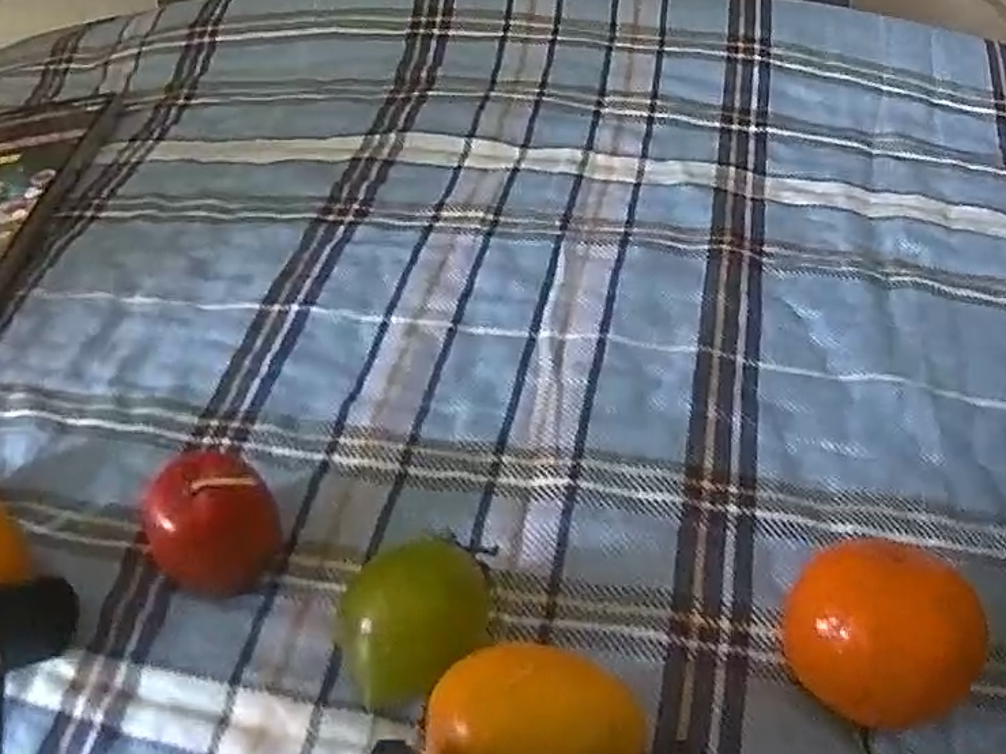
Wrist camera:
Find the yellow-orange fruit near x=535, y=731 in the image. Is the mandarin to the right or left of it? right
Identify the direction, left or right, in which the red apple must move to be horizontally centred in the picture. right
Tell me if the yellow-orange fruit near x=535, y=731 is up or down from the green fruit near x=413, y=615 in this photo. down
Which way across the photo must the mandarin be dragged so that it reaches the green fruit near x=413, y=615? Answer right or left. left
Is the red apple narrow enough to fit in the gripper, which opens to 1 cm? no
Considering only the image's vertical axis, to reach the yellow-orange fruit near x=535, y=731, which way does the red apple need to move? down
